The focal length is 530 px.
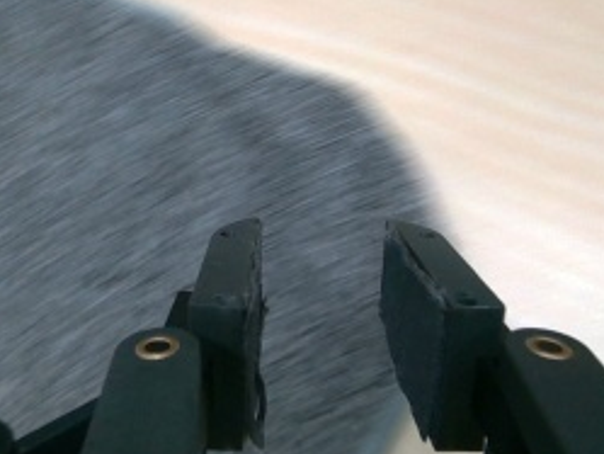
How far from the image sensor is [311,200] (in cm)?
17.8

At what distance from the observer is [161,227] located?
176mm

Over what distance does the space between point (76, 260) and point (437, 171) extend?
0.410 feet

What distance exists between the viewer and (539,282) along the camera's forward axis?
0.523ft

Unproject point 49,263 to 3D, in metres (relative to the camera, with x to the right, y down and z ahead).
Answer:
(-0.084, 0.012, 0.171)

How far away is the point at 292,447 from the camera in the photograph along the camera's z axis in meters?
0.140

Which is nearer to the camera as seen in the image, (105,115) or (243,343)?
(243,343)

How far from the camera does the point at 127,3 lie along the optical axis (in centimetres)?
23.4

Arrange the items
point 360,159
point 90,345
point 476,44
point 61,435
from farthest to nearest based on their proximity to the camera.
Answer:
point 476,44 → point 360,159 → point 90,345 → point 61,435

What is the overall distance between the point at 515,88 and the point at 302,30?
8.7 centimetres

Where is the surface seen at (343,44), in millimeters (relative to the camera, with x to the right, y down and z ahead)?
(16, -73, 212)

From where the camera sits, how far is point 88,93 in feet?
0.684

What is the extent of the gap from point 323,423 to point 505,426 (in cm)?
8.0

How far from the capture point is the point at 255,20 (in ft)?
0.732

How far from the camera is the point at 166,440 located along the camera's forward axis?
0.179 feet

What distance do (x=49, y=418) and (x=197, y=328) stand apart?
99 millimetres

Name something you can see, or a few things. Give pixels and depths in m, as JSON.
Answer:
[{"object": "towel", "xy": [8, 205], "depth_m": 0.184}]

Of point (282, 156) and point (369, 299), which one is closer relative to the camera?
point (369, 299)
